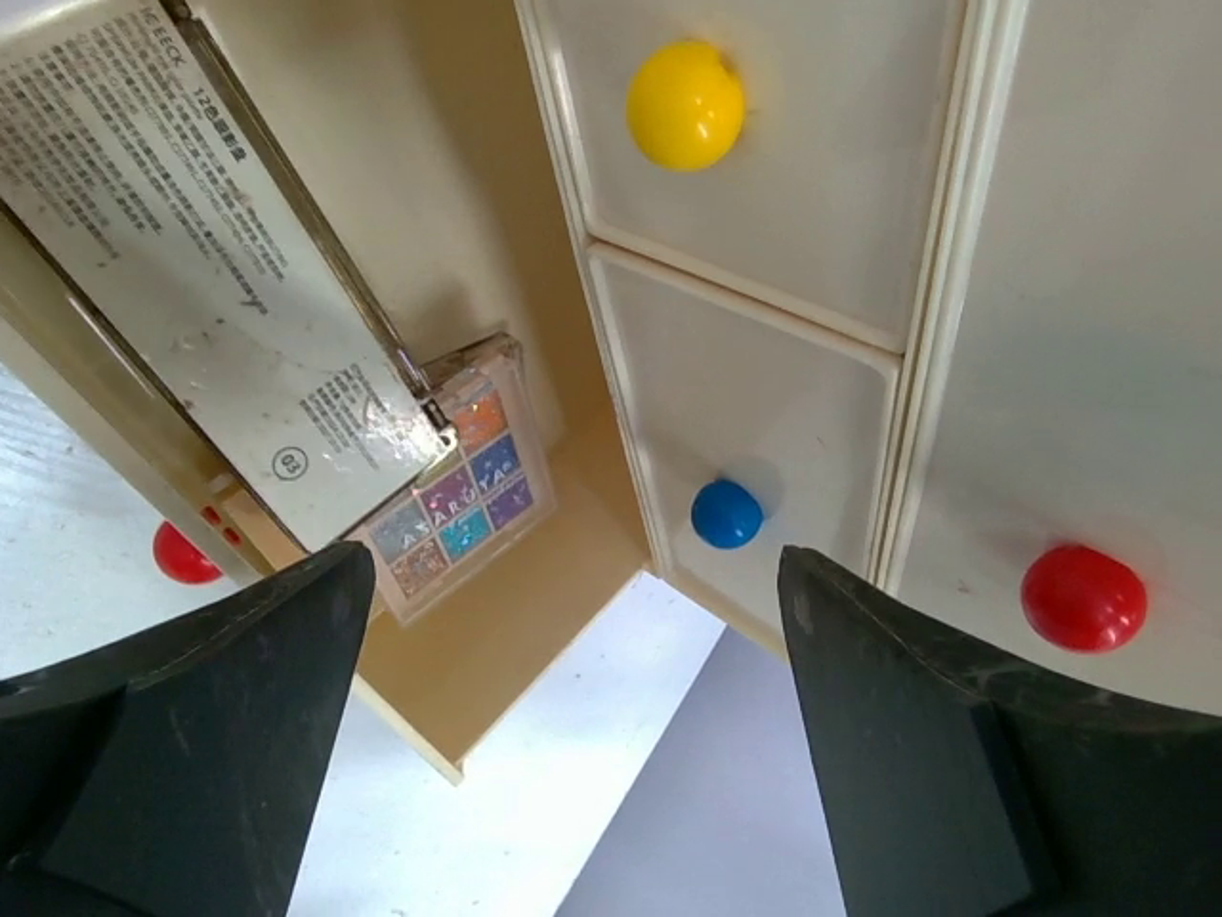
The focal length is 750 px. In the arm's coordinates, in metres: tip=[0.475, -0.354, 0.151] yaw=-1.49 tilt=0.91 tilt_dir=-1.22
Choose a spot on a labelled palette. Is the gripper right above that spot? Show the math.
Labelled palette: pixel (212, 268)
Spot straight below the gripper: (338, 412)
Error right in the picture ≈ -0.013 m
Error up in the picture ≈ 0.039 m
Picture right, in the arm's axes = (cos(yaw), sin(yaw)) = (cos(-1.49), sin(-1.49)) = (0.081, -0.997)
Picture up, in the arm's axes = (-sin(yaw), cos(yaw)) = (0.997, 0.081)
Move = error right · picture right + error up · picture up = -0.013 · (0.081, -0.997) + 0.039 · (0.997, 0.081) = (0.038, 0.016) m
New position = tip + move = (0.475, -0.354) + (0.038, 0.016) = (0.513, -0.338) m
Length of the move = √(0.038² + 0.016²) = 0.041 m
Lined up (within 0.02 m)? 0.041 ≥ 0.02, so no
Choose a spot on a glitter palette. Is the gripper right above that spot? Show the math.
Glitter palette: pixel (459, 501)
Spot straight below the gripper: (338, 412)
Error right in the picture ≈ 0.037 m
Error up in the picture ≈ -0.058 m
Picture right, in the arm's axes = (cos(yaw), sin(yaw)) = (cos(-1.49), sin(-1.49)) = (0.081, -0.997)
Picture up, in the arm's axes = (-sin(yaw), cos(yaw)) = (0.997, 0.081)
Move = error right · picture right + error up · picture up = 0.037 · (0.081, -0.997) + (-0.058) · (0.997, 0.081) = (-0.055, -0.042) m
New position = tip + move = (0.475, -0.354) + (-0.055, -0.042) = (0.420, -0.396) m
Length of the move = √((-0.055)² + (-0.042)²) = 0.069 m
Lined up (within 0.02 m)? 0.069 ≥ 0.02, so no
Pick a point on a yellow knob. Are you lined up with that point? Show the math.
Yellow knob: pixel (686, 106)
Spot straight below the gripper: (338, 412)
Error right in the picture ≈ 0.027 m
Error up in the picture ≈ 0.078 m
Picture right, in the arm's axes = (cos(yaw), sin(yaw)) = (cos(-1.49), sin(-1.49)) = (0.081, -0.997)
Picture up, in the arm's axes = (-sin(yaw), cos(yaw)) = (0.997, 0.081)
Move = error right · picture right + error up · picture up = 0.027 · (0.081, -0.997) + 0.078 · (0.997, 0.081) = (0.080, -0.021) m
New position = tip + move = (0.475, -0.354) + (0.080, -0.021) = (0.555, -0.375) m
Length of the move = √(0.080² + (-0.021)²) = 0.083 m
Lined up (within 0.02 m)? 0.083 ≥ 0.02, so no
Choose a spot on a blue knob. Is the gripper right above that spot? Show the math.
Blue knob: pixel (726, 512)
Spot straight below the gripper: (338, 412)
Error right in the picture ≈ 0.057 m
Error up in the picture ≈ -0.028 m
Picture right, in the arm's axes = (cos(yaw), sin(yaw)) = (cos(-1.49), sin(-1.49)) = (0.081, -0.997)
Picture up, in the arm's axes = (-sin(yaw), cos(yaw)) = (0.997, 0.081)
Move = error right · picture right + error up · picture up = 0.057 · (0.081, -0.997) + (-0.028) · (0.997, 0.081) = (-0.023, -0.059) m
New position = tip + move = (0.475, -0.354) + (-0.023, -0.059) = (0.452, -0.413) m
Length of the move = √((-0.023)² + (-0.059)²) = 0.063 m
Lined up (within 0.02 m)? 0.063 ≥ 0.02, so no
